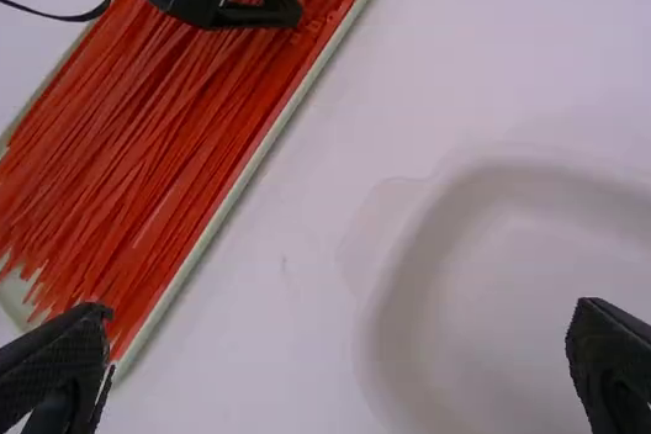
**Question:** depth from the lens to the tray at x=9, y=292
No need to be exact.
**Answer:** 358 mm

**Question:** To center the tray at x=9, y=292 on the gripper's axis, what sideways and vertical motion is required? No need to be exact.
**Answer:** Left 248 mm, down 179 mm

